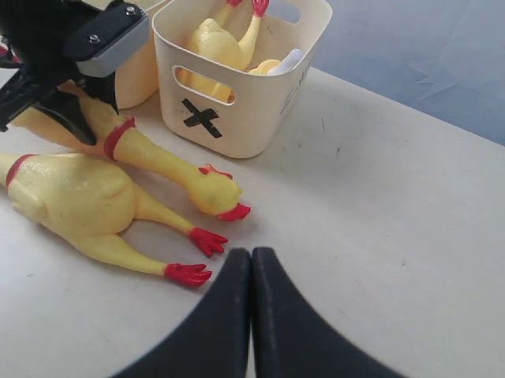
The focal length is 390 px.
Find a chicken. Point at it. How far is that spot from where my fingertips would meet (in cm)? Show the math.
Where the fingertips would meet: pixel (249, 275), depth ≈ 12.0 cm
Chicken: pixel (80, 196), depth ≈ 36.5 cm
Forward = object depth - fingertip depth = 36.5 - 12.0 = 24.5 cm
Right of the fingertips ≈ -15.9 cm
Down from the fingertips ≈ -1.0 cm
Total distance = sqrt(forward^2 + right^2 + down^2) = sqrt(24.5^2 + (-15.9)^2 + (-1.0)^2) = 29.2 cm
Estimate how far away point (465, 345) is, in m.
0.400
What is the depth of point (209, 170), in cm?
44.9
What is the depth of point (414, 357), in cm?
38.3
